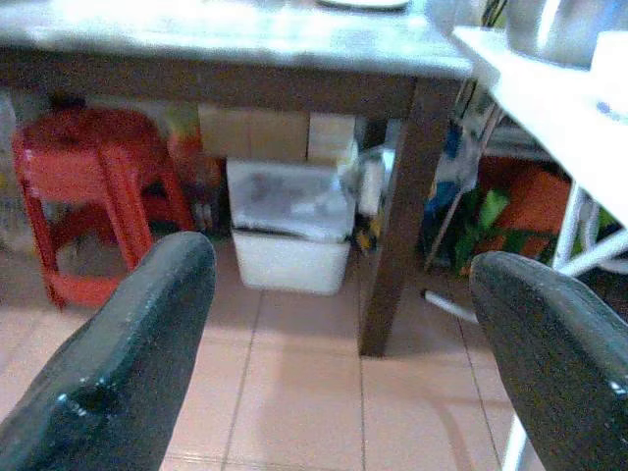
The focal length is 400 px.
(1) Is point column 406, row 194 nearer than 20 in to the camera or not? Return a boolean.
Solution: False
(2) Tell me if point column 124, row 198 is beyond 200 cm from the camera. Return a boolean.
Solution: False
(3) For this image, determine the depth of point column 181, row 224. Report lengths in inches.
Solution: 45.2 in
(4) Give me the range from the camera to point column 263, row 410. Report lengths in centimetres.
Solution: 87.5 cm
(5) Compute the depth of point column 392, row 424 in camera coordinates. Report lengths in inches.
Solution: 33.9 in
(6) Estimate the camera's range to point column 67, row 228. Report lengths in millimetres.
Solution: 1099 mm
